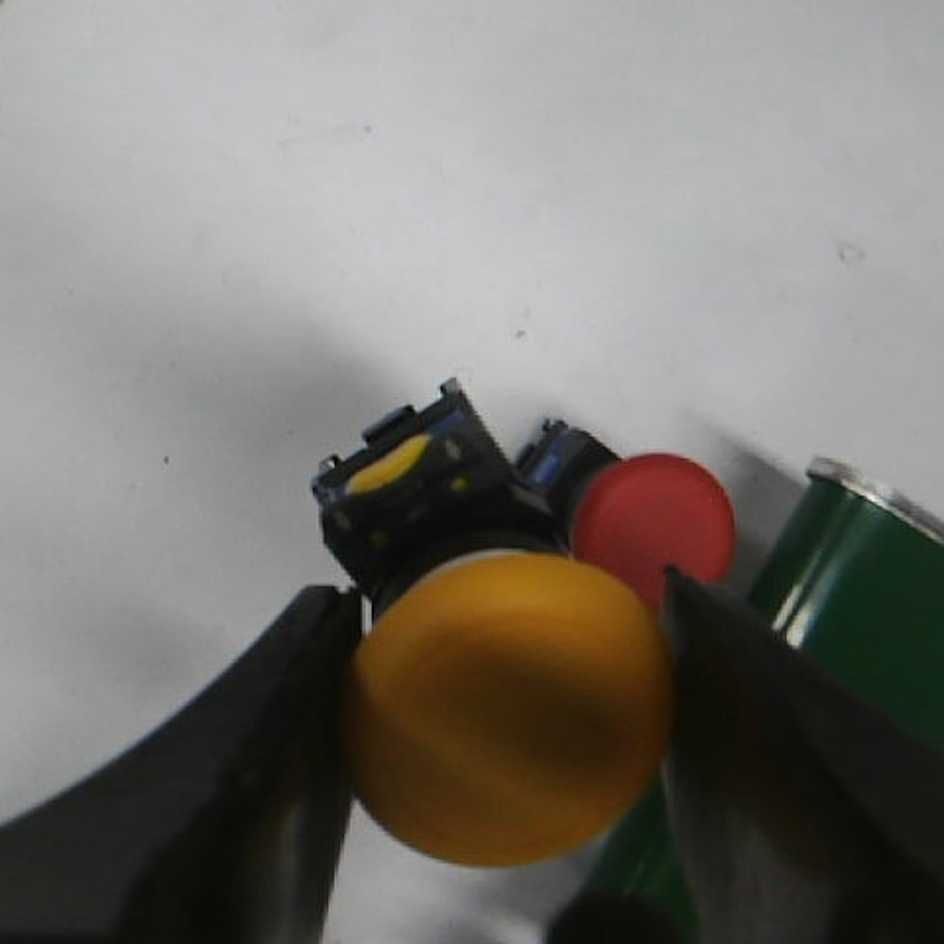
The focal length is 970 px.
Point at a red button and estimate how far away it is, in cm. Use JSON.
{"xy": [655, 512], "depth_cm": 21.4}
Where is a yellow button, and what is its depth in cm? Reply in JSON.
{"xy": [508, 693], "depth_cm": 10.3}
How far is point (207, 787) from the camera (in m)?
0.069
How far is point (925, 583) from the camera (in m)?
0.238
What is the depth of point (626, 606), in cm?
10.6
